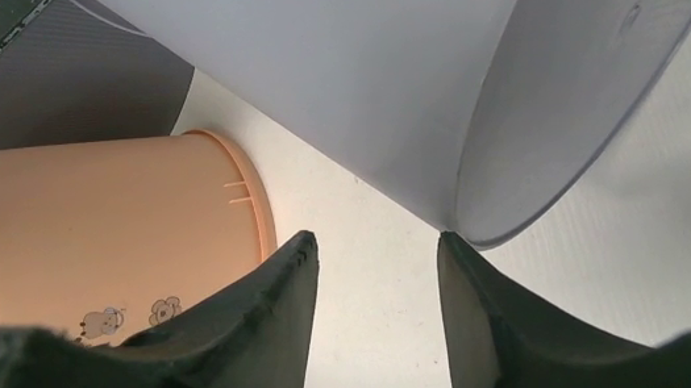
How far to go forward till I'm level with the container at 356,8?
~0.8 inches.

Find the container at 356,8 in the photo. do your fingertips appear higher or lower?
Lower.

